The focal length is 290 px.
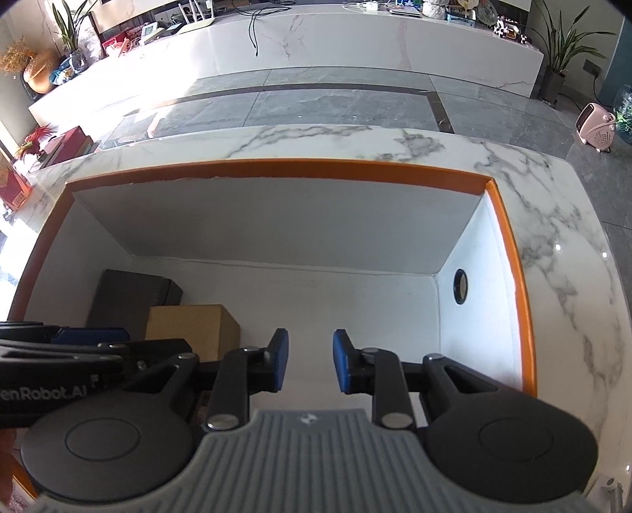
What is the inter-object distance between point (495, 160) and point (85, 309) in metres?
0.459

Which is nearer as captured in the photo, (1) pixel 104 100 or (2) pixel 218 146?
(2) pixel 218 146

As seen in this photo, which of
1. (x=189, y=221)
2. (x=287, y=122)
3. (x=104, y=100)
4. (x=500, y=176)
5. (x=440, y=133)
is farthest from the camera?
(x=104, y=100)

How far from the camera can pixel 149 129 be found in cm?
111.8

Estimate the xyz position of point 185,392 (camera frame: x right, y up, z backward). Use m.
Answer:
(-0.035, -0.035, -0.071)

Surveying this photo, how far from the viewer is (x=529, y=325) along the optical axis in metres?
0.092

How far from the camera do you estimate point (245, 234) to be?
204mm

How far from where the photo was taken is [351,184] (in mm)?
150

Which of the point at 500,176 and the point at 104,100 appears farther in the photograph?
the point at 104,100

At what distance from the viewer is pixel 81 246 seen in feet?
0.622

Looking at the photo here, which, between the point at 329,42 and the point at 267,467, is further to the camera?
the point at 329,42

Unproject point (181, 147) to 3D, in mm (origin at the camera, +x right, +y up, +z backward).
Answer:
(-174, 157, -343)

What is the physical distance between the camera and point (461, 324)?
0.169 m

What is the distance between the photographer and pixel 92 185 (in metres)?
0.164

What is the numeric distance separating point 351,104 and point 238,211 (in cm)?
105.7

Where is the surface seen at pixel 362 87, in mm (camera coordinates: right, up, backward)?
(215, 763, -1090)

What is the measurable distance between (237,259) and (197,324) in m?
0.077

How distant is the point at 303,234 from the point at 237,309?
0.084m

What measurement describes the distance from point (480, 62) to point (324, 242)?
1.514m

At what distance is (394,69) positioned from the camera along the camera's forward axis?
3.858ft

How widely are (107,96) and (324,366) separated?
2.056 metres

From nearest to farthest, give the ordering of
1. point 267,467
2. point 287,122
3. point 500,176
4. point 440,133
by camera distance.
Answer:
point 267,467
point 500,176
point 440,133
point 287,122

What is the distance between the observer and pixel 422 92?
41.83 inches
